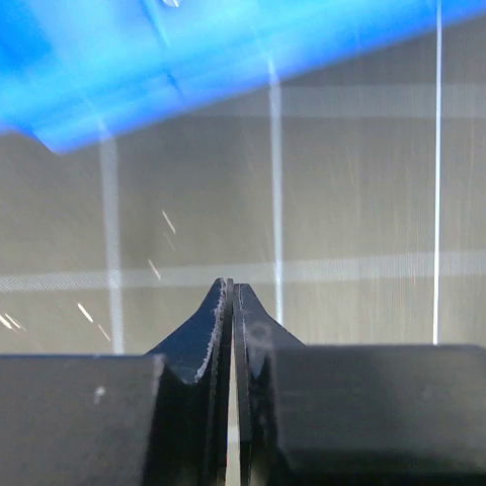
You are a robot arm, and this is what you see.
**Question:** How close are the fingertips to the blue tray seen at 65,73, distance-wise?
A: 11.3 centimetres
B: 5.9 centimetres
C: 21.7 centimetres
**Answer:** A: 11.3 centimetres

